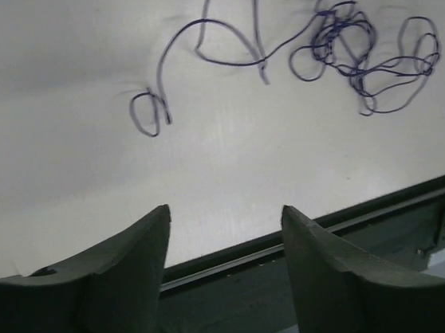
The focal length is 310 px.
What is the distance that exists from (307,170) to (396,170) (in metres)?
0.127

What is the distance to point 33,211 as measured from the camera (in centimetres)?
25.2

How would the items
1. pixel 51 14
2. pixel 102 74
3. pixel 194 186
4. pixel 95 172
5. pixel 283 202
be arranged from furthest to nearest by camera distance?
pixel 283 202
pixel 194 186
pixel 95 172
pixel 102 74
pixel 51 14

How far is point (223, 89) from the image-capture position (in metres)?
0.261

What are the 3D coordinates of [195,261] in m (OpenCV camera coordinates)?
(-0.028, 0.100, 0.327)

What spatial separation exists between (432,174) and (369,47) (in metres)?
0.208

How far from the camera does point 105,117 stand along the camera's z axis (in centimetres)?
24.0

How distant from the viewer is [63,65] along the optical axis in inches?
8.58

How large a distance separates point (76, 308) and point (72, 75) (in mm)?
204

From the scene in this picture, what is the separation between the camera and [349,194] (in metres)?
0.357

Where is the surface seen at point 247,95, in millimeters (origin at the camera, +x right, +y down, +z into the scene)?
(22, -61, 269)

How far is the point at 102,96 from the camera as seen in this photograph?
234 mm

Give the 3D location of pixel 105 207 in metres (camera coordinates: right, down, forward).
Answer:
(-0.101, 0.035, 0.270)

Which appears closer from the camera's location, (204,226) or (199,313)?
(204,226)

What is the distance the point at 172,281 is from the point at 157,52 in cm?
22.6

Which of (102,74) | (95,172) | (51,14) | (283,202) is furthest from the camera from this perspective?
(283,202)

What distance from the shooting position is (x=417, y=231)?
1.393ft

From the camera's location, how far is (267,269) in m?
0.361

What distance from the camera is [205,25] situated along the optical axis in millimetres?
236

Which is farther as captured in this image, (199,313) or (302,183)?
(199,313)

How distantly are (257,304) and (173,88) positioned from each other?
28.0 centimetres

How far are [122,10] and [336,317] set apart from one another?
22.3cm

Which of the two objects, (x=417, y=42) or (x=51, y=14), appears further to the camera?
(x=417, y=42)
